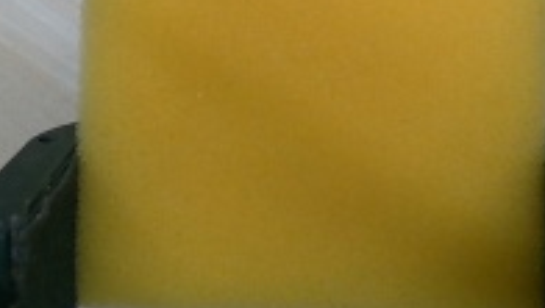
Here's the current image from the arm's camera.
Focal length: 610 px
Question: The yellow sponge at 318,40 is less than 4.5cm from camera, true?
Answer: No.

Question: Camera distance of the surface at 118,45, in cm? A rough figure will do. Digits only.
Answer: 8

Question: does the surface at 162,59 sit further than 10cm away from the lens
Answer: No.

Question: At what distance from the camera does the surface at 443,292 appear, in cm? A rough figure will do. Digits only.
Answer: 9

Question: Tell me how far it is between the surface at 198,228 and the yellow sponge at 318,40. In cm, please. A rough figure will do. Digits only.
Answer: 3

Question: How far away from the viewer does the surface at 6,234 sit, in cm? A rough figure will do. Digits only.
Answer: 6

